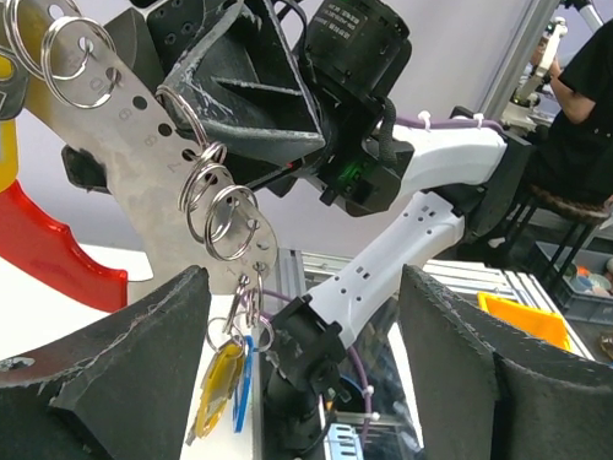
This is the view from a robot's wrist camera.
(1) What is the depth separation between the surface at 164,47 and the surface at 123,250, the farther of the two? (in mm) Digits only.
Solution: 498
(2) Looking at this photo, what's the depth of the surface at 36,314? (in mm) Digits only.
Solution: 593
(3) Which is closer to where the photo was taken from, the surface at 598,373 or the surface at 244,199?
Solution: surface at 598,373
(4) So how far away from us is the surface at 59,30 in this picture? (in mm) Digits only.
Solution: 116
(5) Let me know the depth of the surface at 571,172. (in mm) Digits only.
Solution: 1750
